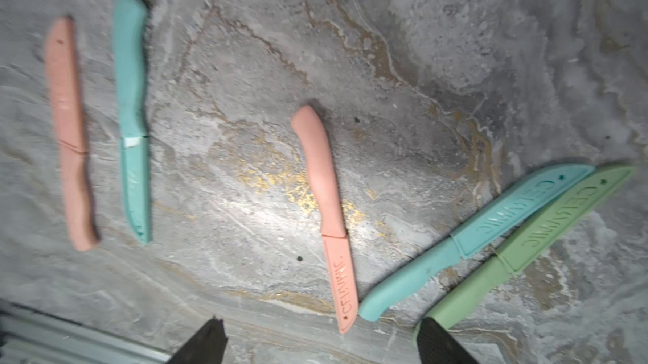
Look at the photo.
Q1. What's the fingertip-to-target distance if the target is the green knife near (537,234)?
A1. Close to 159 mm.

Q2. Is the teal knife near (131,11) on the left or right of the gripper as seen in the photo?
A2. The teal knife near (131,11)? left.

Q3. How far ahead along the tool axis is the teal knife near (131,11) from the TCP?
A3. Close to 122 mm.

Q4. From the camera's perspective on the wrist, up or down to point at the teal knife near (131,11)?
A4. Shift up, then it points at the teal knife near (131,11).

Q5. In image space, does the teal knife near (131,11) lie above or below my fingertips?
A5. In the image, the teal knife near (131,11) is above the fingertips.

